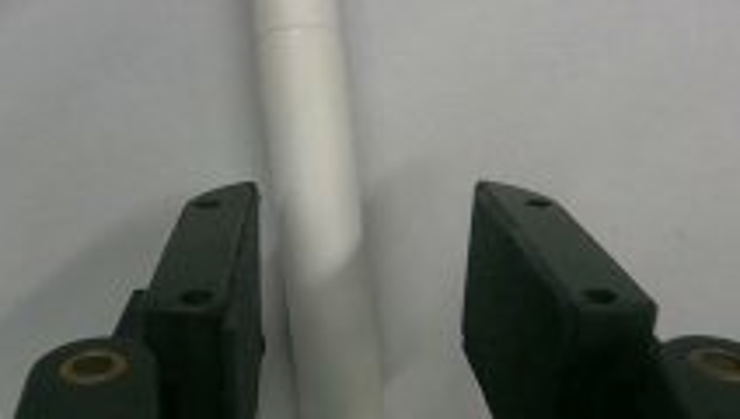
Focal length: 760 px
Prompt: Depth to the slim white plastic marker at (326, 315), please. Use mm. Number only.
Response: 111

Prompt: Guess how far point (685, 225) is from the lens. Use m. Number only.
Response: 0.134

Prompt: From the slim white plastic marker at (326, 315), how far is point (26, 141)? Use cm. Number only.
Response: 5.4

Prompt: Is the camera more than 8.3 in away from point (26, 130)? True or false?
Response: false

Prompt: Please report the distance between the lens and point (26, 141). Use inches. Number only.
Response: 4.6

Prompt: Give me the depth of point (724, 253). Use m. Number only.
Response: 0.135

